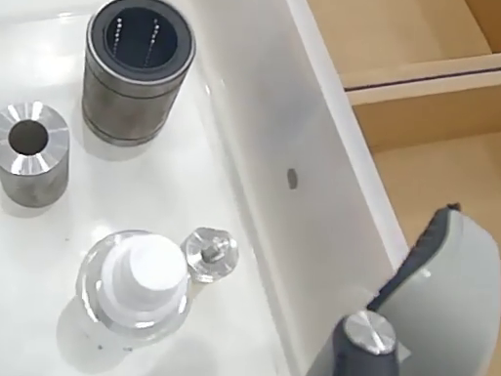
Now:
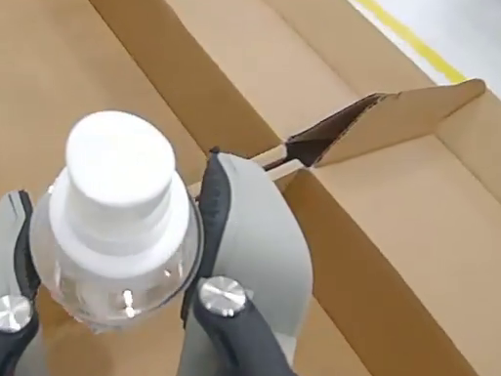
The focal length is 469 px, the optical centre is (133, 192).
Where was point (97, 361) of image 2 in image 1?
hidden
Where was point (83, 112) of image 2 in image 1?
out of view
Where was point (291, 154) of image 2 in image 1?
out of view
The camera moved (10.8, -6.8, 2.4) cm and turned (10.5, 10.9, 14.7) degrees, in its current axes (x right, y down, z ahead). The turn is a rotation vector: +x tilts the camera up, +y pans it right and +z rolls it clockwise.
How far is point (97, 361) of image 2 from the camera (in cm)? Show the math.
Match in image 1: hidden, so can't triangulate
Depth by eye: about 27.1 cm
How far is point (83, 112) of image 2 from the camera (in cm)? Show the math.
Match in image 1: out of view, so can't triangulate
Depth by eye: about 36.4 cm
